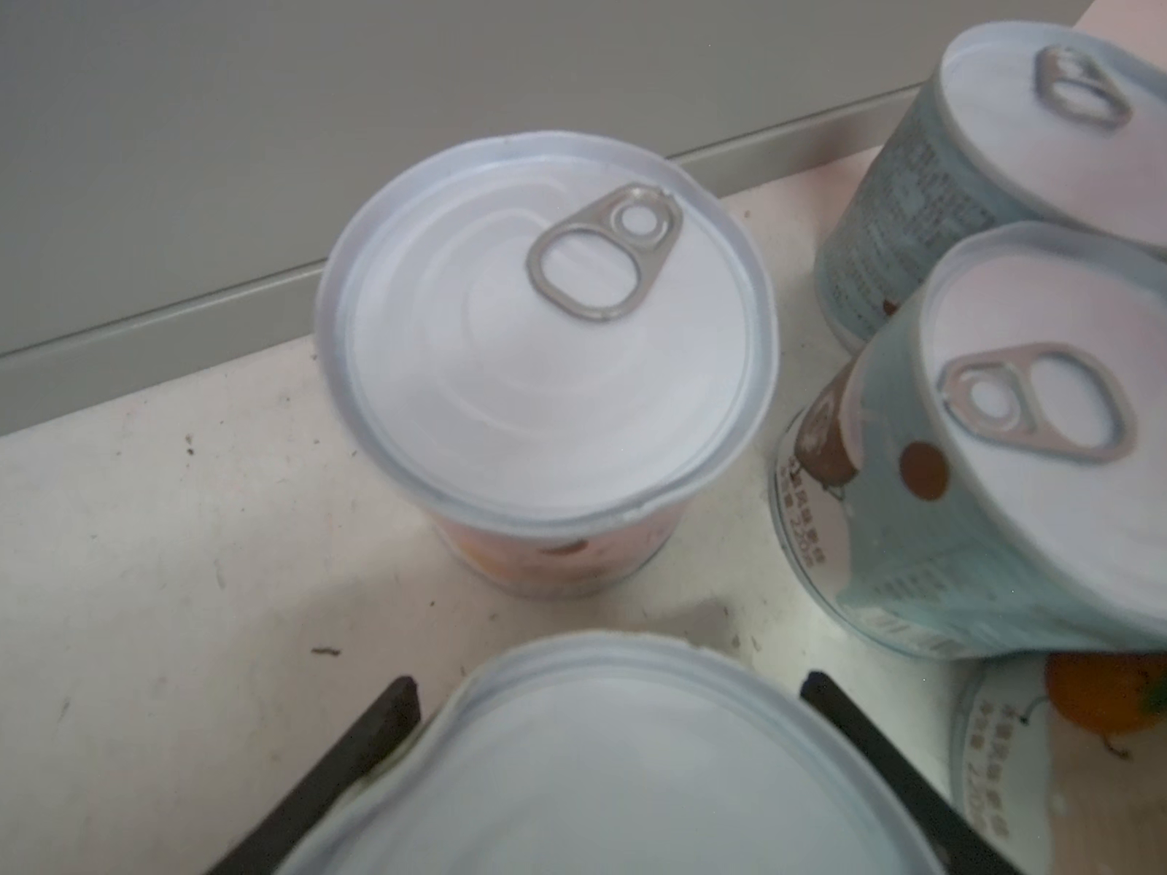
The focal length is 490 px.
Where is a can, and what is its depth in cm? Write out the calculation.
Position in the image: (544, 320)
Edge pixels: (403, 173), (692, 494)
Span in the image = √((692 − 403)² + (494 − 173)²) = 432 px
Actual span ≈ 7.3 cm
Distance from the camera = focal length × actual span / span in the image = 490 × 7.3 / 432 = 8.3 cm
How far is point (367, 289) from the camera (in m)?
0.081
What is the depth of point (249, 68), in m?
0.090
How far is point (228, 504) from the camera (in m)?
0.122
